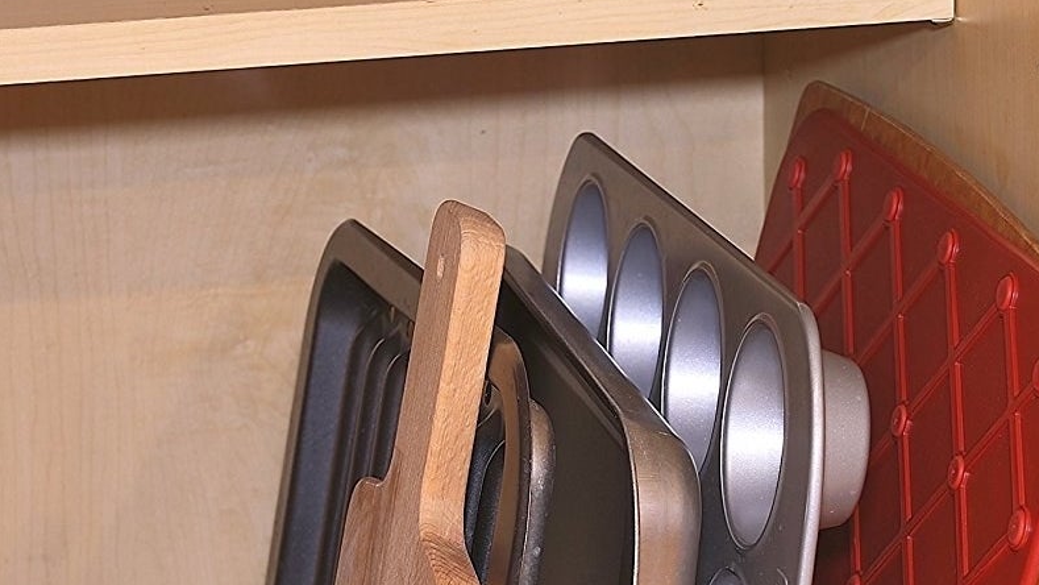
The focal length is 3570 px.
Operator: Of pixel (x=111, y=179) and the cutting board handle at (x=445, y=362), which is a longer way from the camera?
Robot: Pixel (x=111, y=179) is deeper.
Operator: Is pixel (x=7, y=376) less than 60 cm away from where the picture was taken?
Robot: no
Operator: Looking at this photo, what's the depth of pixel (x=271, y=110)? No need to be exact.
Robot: Roughly 130 cm.
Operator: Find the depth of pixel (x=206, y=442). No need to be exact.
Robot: I'd say 134 cm.
